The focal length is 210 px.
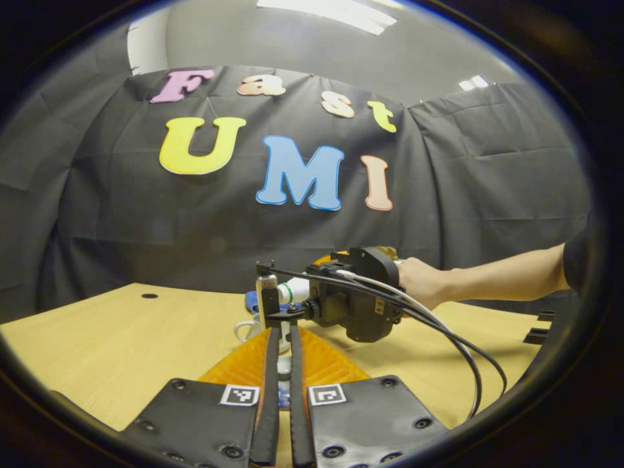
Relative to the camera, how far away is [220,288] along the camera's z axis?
68.8 cm

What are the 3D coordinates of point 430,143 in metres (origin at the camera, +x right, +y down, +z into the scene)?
(0.716, -0.591, 0.973)

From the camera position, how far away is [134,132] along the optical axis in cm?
54.0

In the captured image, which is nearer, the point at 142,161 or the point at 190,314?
the point at 190,314

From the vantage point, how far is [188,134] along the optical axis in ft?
2.100

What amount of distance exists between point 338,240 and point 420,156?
0.753 metres

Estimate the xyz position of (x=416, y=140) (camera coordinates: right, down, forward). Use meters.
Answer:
(0.649, -0.626, 1.022)

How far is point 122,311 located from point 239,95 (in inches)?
41.76

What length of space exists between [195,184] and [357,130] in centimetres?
80.9

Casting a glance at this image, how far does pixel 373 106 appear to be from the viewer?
987 millimetres

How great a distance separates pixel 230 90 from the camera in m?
0.723

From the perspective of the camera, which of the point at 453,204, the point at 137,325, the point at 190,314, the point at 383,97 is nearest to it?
the point at 137,325

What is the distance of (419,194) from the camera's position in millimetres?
965

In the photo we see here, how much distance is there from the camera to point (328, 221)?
838mm

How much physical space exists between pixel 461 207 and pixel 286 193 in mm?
820

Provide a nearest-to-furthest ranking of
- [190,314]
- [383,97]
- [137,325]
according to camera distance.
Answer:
1. [137,325]
2. [190,314]
3. [383,97]

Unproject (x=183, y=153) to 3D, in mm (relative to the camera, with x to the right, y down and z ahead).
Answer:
(-473, -357, 632)

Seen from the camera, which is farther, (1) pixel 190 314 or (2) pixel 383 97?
(2) pixel 383 97

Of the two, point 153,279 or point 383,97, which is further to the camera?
point 383,97

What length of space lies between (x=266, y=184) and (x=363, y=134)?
1.950ft

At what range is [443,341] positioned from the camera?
344mm

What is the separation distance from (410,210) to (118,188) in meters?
1.301

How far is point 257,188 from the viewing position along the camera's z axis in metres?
0.736
